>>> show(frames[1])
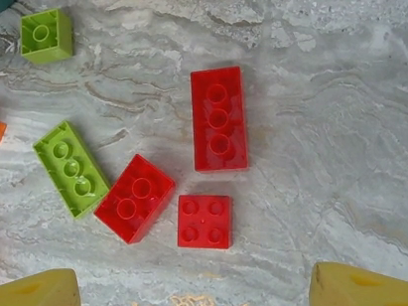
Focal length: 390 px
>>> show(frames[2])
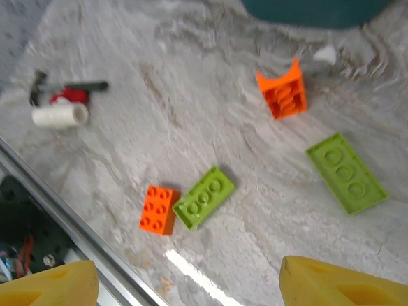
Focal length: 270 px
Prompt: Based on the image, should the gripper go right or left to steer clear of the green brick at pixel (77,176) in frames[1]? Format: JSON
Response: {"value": "right"}

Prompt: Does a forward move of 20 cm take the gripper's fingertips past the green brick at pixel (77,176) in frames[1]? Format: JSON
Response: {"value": true}

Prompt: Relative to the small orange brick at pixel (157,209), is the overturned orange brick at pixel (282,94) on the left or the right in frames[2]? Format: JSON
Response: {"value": "right"}

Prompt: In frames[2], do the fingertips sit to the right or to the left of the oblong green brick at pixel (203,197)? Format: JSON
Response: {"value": "left"}

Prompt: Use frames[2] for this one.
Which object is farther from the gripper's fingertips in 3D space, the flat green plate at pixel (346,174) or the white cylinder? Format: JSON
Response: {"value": "white cylinder"}

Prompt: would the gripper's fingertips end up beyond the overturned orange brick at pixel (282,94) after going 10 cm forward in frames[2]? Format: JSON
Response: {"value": false}

